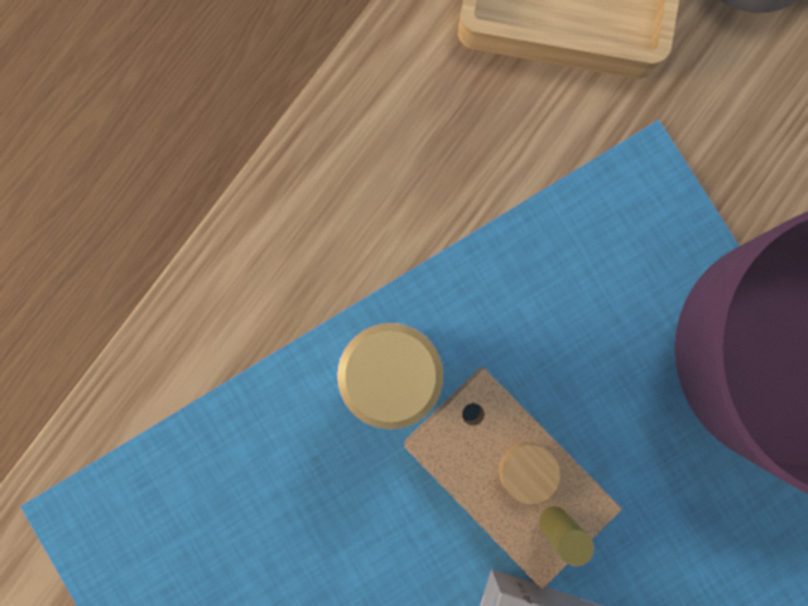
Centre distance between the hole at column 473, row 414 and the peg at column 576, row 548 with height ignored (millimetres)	86 mm
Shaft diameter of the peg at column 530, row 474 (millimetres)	36 mm
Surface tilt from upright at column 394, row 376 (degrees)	90°
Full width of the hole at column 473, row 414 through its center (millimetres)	15 mm
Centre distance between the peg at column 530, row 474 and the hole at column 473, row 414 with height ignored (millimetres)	50 mm
